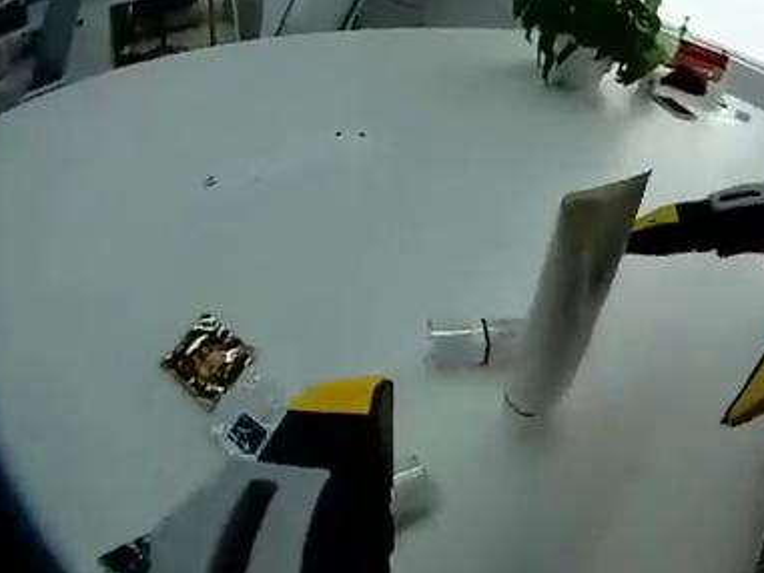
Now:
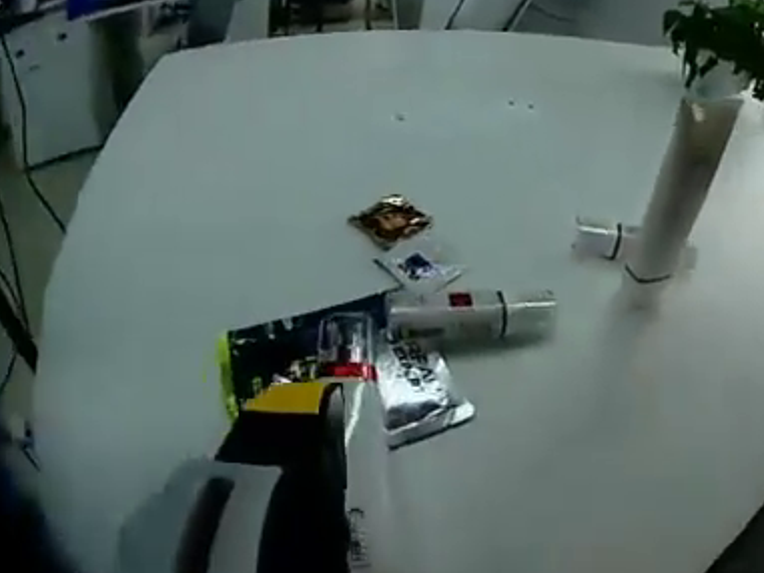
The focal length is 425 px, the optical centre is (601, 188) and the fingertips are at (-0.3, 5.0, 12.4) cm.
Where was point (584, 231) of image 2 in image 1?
[440, 337]
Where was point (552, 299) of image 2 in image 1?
[418, 463]
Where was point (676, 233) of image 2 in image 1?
[562, 362]
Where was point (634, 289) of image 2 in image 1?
[518, 423]
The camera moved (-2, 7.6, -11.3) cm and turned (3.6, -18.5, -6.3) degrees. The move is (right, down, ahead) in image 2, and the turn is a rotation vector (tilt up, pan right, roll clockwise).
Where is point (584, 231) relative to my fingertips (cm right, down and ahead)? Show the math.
Same point in image 1: (440, 337)
Lens distortion: too large to triangulate
Depth ≈ 39.3 cm
Right of the camera = (x − centre x) × depth ÷ focal length = (584 − 601) × 39.3 ÷ 425 = -1.6 cm
Down from the camera = (y − centre y) × depth ÷ focal length = (231 − 188) × 39.3 ÷ 425 = 4.0 cm
Offset = (right, down, depth) − fingertips = (-1.6, 4.0, 39.3) − (-0.3, 5.0, 12.4) = (-1.3, -1.0, 26.9) cm
If I closed now, would that point be between the fingertips? no
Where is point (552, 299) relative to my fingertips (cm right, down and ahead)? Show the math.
Same point in image 1: (418, 463)
Lens distortion: too large to triangulate
Depth ≈ 30.3 cm
Right of the camera ≈ -3.6 cm
Down from the camera ≈ 8.1 cm
Offset = (right, down, depth) − fingertips = (-3.6, 8.1, 30.3) − (-0.3, 5.0, 12.4) = (-3.3, 3.1, 17.9) cm
If I closed now, would that point be between the fingertips? no
